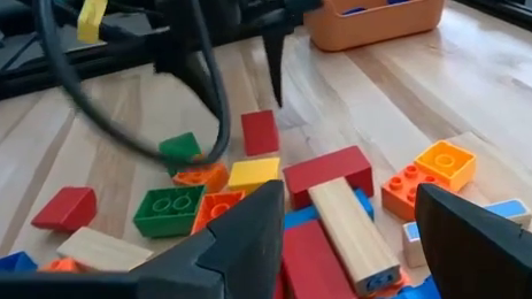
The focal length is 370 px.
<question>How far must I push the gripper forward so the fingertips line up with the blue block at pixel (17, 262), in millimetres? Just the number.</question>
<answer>106</answer>
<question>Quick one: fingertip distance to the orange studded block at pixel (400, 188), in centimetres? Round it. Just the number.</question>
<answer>16</answer>
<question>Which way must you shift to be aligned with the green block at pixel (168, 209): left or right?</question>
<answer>left</answer>
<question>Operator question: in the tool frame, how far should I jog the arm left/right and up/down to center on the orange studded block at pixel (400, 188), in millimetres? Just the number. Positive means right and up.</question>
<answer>[46, -70]</answer>
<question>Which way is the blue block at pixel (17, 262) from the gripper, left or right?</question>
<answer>left</answer>
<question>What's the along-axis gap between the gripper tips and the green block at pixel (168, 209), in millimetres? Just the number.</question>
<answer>141</answer>
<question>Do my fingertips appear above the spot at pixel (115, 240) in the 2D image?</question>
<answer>yes</answer>
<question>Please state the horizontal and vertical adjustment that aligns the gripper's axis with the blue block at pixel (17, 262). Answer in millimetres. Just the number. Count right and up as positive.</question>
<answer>[-214, -113]</answer>
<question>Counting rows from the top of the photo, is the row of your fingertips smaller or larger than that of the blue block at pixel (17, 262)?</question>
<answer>smaller</answer>
